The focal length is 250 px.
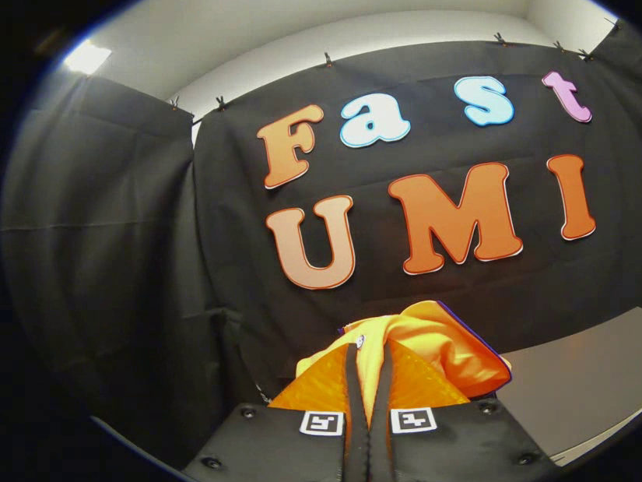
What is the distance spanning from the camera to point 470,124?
0.742 m

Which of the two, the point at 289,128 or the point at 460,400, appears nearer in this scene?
the point at 460,400

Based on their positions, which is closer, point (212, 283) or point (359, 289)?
point (359, 289)

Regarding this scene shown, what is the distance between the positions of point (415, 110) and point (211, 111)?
1.272 meters

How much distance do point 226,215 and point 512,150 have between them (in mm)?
1240

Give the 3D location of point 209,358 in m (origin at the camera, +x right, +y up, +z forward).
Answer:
(-0.531, -0.597, 0.965)

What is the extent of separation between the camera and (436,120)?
0.800 metres

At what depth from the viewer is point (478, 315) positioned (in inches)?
27.69

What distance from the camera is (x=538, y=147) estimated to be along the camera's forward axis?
624 millimetres

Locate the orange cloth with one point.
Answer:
(443,342)

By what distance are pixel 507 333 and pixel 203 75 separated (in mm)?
3717

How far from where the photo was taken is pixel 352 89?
96.6 centimetres

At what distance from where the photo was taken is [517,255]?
65.9cm

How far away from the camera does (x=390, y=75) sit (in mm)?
895

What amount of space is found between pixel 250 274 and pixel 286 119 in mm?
837

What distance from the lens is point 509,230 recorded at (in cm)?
67.3

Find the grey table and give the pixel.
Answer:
(602, 385)

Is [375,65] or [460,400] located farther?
[375,65]

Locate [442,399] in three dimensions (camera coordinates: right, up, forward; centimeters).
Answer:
(4.4, -7.3, 7.4)
